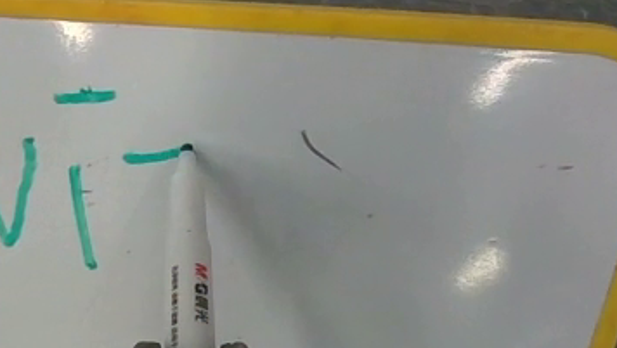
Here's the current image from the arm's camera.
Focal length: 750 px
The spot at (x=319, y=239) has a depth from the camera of 19.3 cm.
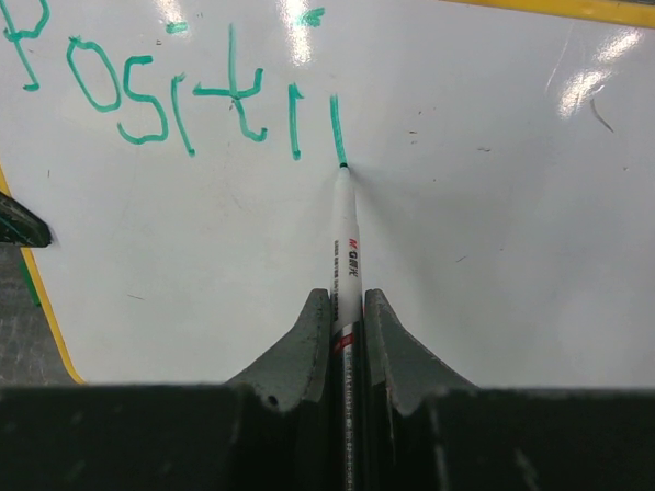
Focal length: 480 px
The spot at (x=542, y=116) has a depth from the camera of 15.7 cm.
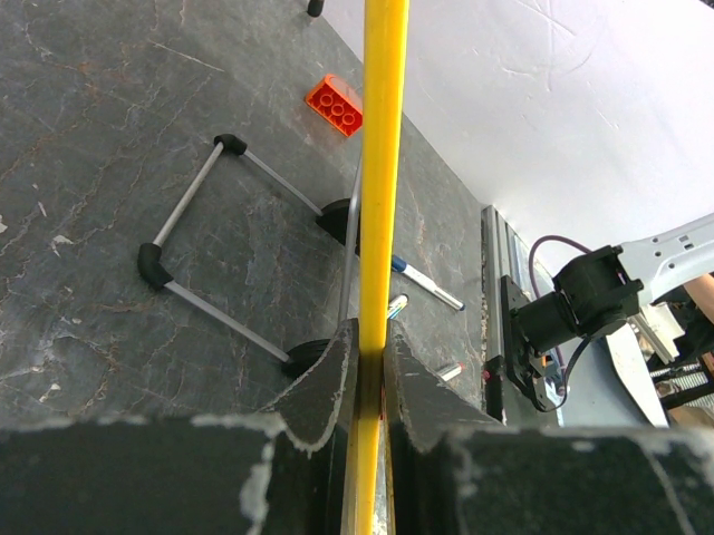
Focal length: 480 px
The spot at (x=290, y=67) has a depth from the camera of 52.0 cm.
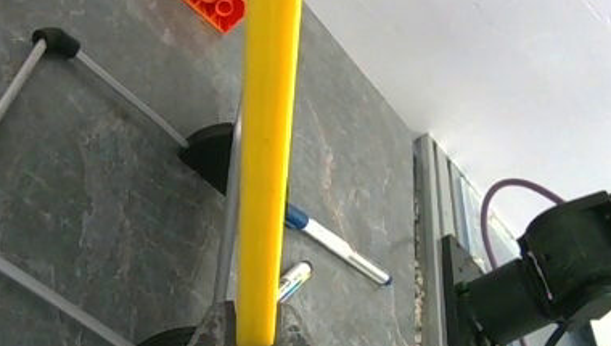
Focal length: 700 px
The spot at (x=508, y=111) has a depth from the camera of 84.7 cm.
